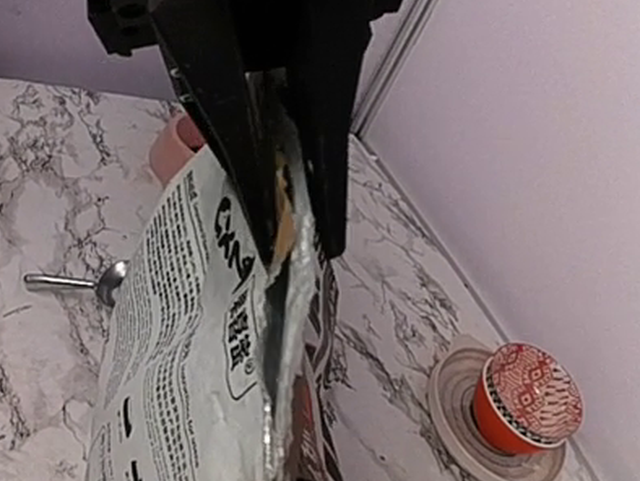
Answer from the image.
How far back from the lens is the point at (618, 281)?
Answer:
625mm
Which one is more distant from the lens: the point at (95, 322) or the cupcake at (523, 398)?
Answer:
the cupcake at (523, 398)
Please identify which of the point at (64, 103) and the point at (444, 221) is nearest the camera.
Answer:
the point at (64, 103)
